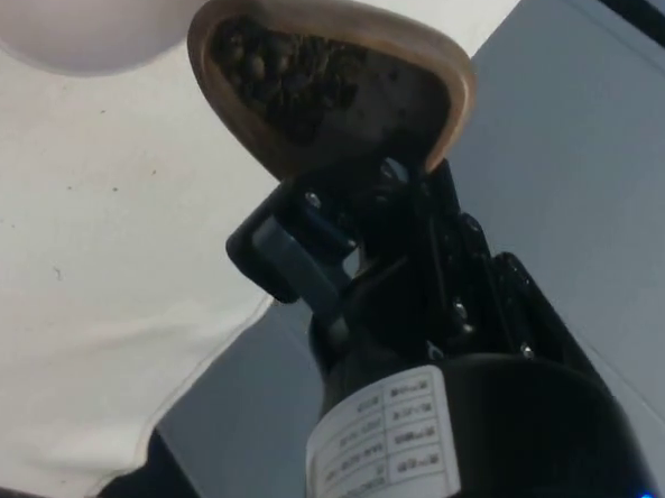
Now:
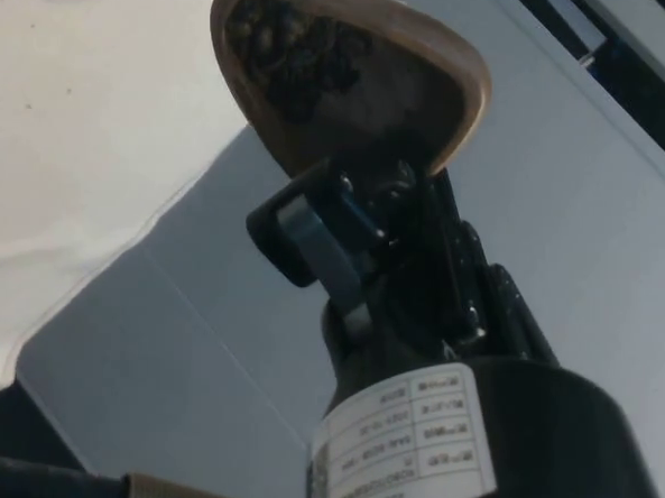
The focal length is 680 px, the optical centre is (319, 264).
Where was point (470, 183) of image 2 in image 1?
[632, 249]
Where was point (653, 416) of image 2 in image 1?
out of view
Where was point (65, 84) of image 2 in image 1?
[146, 164]
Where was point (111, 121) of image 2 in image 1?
[202, 199]
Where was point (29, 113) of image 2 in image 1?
[115, 194]
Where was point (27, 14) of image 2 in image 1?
[93, 97]
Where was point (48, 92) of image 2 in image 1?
[130, 172]
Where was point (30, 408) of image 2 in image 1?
[191, 495]
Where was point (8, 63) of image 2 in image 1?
[83, 145]
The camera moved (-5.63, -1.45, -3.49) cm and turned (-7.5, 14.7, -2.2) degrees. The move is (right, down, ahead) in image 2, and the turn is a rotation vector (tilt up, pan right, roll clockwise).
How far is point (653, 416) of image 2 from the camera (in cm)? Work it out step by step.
Same point in image 1: out of view, so can't triangulate
Estimated depth ≈ 112.1 cm
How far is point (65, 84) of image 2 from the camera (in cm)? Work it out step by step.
Same point in image 1: (146, 164)
Lens distortion: small
With the camera's turn undone = (146, 164) rotated by (7.5, -14.7, 2.2) degrees = (-60, 43)
Shift in x = -60 - 65 = -125 px
Pixels from centre = -60 - 319 = -379 px
Depth = (focal length * move right - pixels from centre * move ahead) / shift = (680 * (-5.63) - (-379) * (-3.49)) / (-125) = (-3828.4 - 1322.71) / (-125) = -5151.11 / (-125) = 41.2 cm
